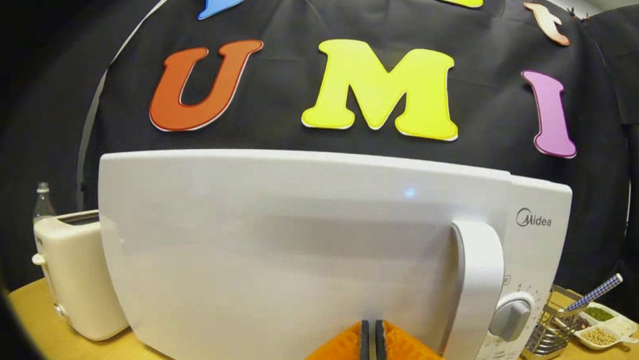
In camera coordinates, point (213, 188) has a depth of 14.1 cm.
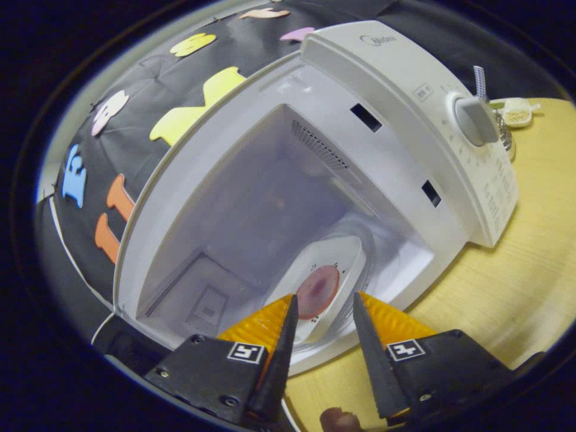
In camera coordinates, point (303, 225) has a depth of 41.4 cm.
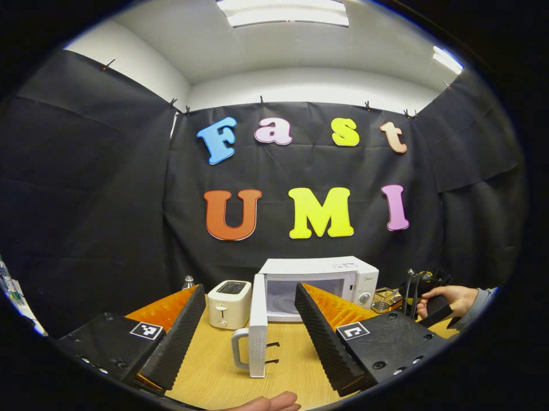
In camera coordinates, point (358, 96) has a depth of 117.1 cm.
